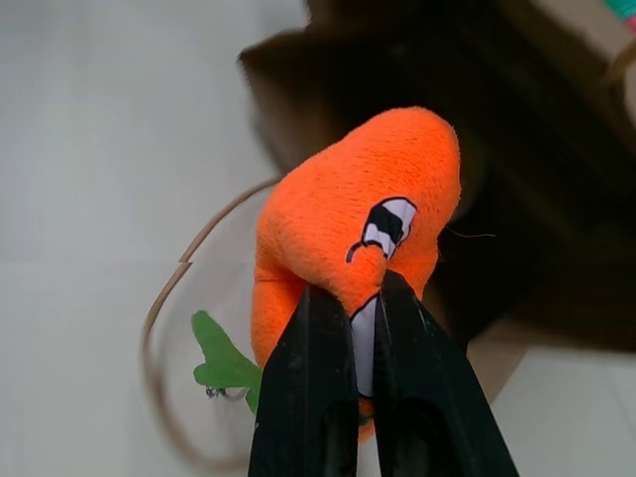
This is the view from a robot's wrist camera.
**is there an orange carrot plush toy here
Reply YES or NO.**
YES.

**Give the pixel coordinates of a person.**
I can't answer that: there isn't a person in the photo.

